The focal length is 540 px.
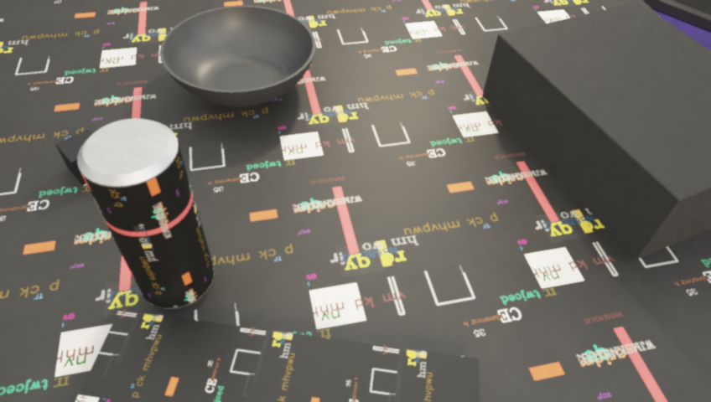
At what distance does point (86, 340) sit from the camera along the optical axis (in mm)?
364

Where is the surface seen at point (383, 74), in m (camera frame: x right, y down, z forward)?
(0.030, -0.133, 0.571)

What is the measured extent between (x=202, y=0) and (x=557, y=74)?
16.98 inches

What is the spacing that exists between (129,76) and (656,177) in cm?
48.9

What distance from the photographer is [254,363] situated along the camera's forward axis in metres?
0.34

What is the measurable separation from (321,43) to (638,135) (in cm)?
34.2

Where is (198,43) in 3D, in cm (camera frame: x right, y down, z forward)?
(-16.2, -16.3, 55.8)

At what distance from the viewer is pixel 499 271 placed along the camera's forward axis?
41.2 centimetres

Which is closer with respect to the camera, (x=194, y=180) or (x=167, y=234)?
(x=167, y=234)

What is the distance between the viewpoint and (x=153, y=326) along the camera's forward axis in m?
0.36

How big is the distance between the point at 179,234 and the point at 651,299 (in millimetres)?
338

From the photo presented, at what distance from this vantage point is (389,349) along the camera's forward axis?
35.3 cm

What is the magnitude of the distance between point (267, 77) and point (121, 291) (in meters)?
0.27

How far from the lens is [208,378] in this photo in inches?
13.23

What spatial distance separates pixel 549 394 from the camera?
0.35 m

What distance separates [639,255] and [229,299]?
1.023 ft

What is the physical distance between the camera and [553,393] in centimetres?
35.1

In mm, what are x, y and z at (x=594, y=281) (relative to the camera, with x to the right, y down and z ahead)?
(180, 61, 409)

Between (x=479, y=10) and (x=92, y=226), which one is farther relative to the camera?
(x=479, y=10)

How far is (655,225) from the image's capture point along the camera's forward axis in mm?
395

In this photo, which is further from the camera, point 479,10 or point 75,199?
point 479,10

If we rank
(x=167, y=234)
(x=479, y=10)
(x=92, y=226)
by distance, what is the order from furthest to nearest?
(x=479, y=10), (x=92, y=226), (x=167, y=234)

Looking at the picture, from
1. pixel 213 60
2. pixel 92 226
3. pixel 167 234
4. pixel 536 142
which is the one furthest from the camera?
pixel 213 60
